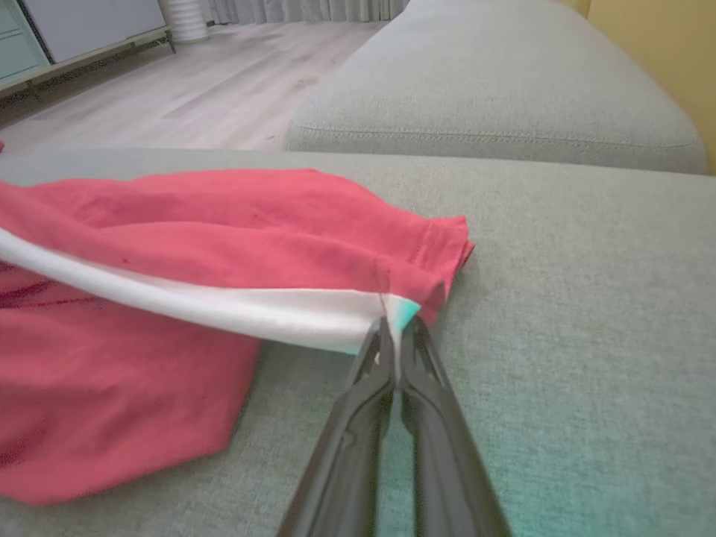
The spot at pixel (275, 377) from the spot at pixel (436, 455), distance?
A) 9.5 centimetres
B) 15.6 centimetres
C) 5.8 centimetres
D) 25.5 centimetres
A

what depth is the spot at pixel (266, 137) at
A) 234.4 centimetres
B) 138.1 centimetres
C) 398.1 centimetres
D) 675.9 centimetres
B

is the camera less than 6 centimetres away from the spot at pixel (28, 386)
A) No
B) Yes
A

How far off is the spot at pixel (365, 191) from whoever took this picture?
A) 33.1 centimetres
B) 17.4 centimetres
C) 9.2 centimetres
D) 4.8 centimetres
B

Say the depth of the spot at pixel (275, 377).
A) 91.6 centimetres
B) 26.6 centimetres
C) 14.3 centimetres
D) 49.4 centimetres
C

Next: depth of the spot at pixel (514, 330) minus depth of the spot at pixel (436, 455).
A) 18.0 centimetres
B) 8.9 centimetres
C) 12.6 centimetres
B

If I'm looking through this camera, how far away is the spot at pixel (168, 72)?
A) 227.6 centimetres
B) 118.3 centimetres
A

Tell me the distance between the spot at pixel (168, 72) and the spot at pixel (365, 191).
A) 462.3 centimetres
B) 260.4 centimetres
B

